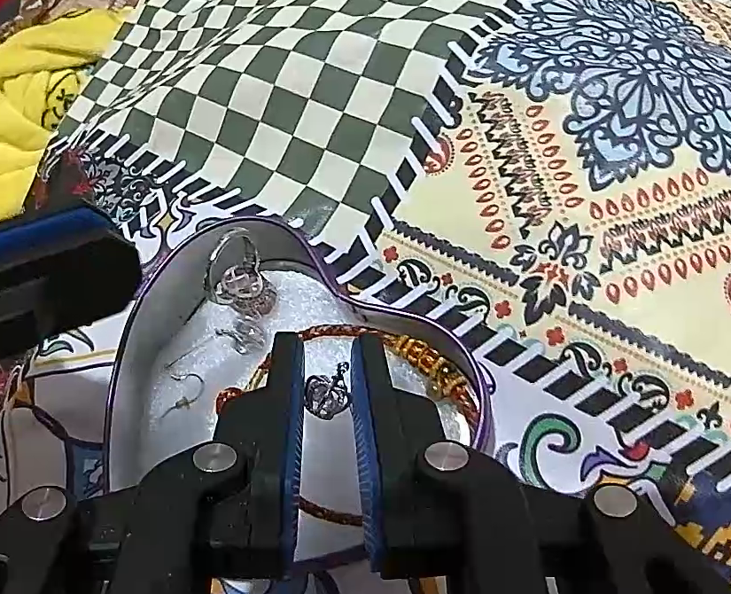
Input: Does the point at (579, 294) appear closer to the camera than the point at (447, 213) in this picture?
Output: yes
Input: Does the camera see the point at (383, 537) at a greater distance than the point at (477, 291)?
Output: no
Input: How far is the point at (507, 492) from me, looking through this camera? I need it in cm. Tell me briefly.
Output: From the lens, the point at (507, 492) is about 7.4 cm away.
